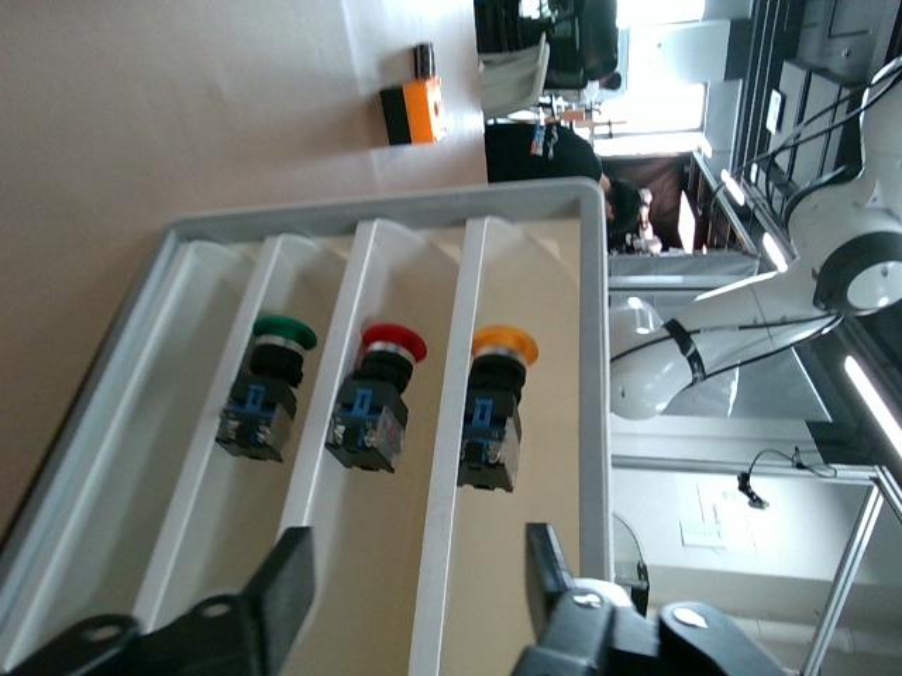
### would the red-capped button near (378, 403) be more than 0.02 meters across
yes

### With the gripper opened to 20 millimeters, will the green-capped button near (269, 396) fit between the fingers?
no

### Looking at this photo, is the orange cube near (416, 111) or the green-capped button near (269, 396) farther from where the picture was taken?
orange cube

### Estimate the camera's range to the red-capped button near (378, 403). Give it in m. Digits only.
0.273

